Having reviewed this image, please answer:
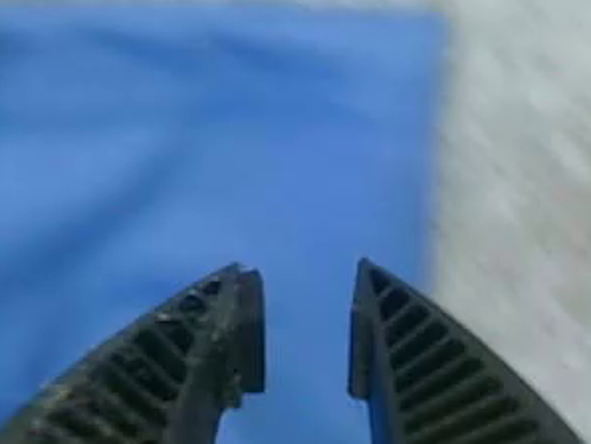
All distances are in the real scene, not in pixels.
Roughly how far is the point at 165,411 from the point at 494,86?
0.089m

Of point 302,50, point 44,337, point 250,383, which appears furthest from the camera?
point 44,337

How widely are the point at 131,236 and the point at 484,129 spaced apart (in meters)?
0.070

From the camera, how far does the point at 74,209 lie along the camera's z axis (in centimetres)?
17.2

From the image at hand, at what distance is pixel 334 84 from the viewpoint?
16.0cm

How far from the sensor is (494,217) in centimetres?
17.1

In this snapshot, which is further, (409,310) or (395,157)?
(395,157)

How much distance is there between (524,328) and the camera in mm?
181

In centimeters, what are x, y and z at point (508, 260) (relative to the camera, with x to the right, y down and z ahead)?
(4.1, 0.8, 17.5)

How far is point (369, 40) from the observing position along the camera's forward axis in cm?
15.7

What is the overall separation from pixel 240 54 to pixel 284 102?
0.012 m

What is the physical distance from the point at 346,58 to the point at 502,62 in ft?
0.092

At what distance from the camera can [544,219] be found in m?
0.171

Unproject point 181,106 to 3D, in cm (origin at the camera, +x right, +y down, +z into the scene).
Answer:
(-2.1, -2.1, 16.3)

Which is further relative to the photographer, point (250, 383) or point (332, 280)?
point (332, 280)

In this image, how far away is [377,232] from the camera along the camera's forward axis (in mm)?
173

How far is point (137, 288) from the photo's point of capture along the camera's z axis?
17.9 cm

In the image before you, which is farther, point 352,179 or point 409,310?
point 352,179

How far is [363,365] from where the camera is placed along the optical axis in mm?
121

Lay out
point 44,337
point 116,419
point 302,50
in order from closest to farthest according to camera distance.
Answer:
point 116,419 < point 302,50 < point 44,337

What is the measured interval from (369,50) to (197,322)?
0.063 metres

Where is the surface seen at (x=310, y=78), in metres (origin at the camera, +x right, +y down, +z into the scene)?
(0.003, -0.026, 0.160)

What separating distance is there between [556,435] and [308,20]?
0.284 ft
